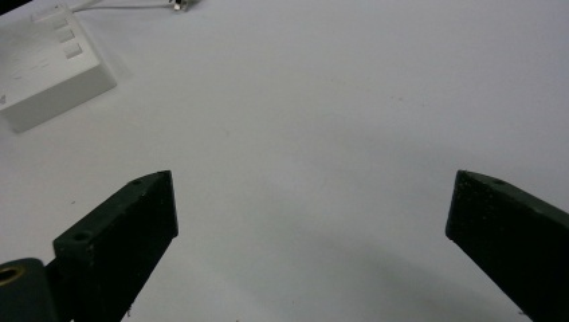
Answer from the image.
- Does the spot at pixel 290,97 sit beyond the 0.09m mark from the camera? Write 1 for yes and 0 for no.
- 1
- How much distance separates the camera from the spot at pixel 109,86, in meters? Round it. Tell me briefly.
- Relative to the camera, the spot at pixel 109,86 sits at a depth of 0.26m.
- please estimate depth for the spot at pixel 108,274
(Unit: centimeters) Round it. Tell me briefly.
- The camera sees the spot at pixel 108,274 at a depth of 6cm.
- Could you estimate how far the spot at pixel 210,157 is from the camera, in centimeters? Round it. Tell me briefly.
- The camera sees the spot at pixel 210,157 at a depth of 19cm.
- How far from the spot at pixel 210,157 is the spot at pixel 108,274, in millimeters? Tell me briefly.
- The straight-line distance between the spot at pixel 108,274 and the spot at pixel 210,157 is 129mm.
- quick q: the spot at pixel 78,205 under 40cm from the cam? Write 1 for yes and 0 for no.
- 1
